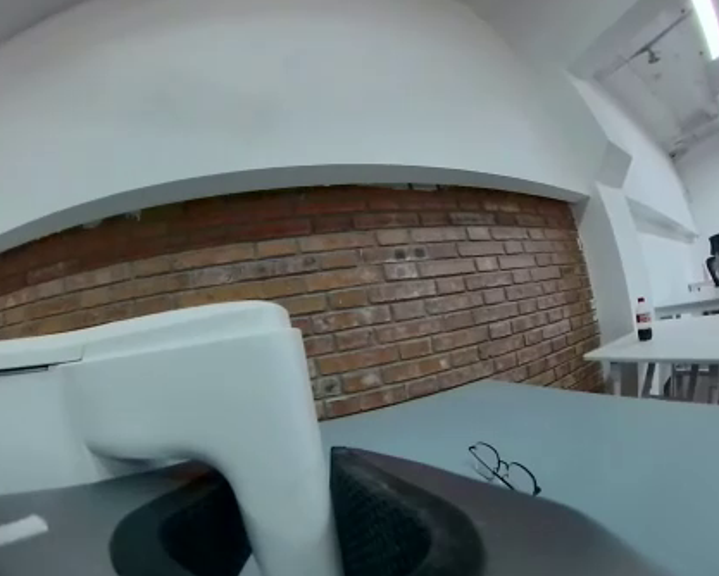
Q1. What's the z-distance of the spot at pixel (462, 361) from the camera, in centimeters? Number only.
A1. 82.3

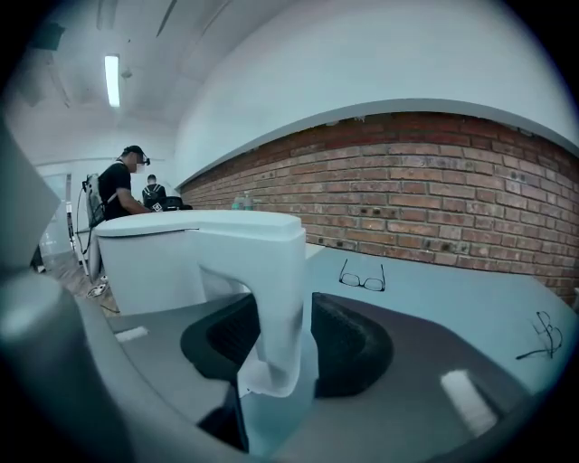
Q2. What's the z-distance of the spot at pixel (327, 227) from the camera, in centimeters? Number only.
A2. 72.8

